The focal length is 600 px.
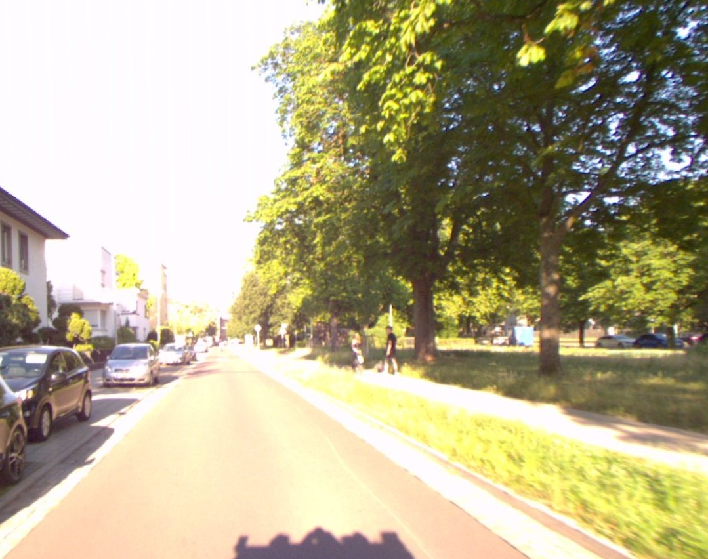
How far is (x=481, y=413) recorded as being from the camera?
14530 millimetres

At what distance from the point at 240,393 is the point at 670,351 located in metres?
40.2

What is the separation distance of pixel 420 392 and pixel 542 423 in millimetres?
7394

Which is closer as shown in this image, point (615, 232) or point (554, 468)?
point (554, 468)

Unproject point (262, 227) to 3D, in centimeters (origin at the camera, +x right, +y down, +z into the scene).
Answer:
(-372, -196, 2310)

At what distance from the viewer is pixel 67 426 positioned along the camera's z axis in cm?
1060

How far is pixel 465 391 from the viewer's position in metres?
17.6

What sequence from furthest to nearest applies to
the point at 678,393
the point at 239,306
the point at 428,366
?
the point at 239,306 > the point at 428,366 > the point at 678,393

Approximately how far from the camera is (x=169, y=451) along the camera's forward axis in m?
8.48

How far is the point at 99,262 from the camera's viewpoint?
45796 mm

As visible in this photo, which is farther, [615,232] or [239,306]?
[239,306]

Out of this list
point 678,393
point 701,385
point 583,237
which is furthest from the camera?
point 583,237

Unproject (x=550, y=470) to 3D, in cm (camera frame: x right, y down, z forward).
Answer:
(230, 239, 791)

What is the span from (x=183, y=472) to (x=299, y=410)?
8.96 m

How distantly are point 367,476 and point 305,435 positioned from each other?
3.57 metres

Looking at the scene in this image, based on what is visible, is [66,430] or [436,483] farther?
[66,430]

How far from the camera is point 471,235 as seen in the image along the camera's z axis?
87.6ft

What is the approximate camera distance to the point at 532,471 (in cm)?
796

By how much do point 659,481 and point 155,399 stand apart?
12327mm

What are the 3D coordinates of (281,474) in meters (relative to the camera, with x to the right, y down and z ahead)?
(-1.06, 2.70, 8.05)

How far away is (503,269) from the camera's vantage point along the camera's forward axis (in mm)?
26850

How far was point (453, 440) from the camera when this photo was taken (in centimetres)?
931

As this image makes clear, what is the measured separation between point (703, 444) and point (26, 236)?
28.0 m
